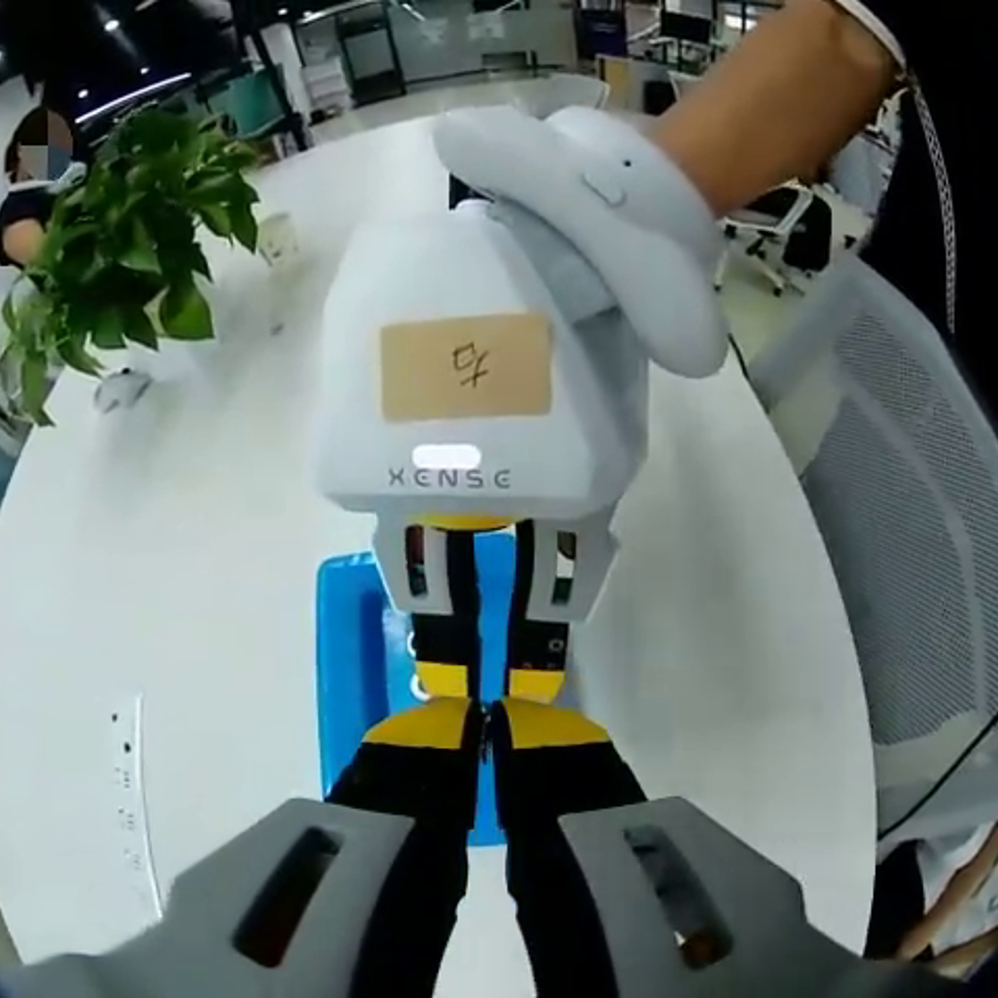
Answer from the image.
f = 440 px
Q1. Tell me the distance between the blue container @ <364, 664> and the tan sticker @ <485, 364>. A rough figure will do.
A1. Looks like 248 millimeters.

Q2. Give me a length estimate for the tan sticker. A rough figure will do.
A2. I'd guess 25 millimeters.

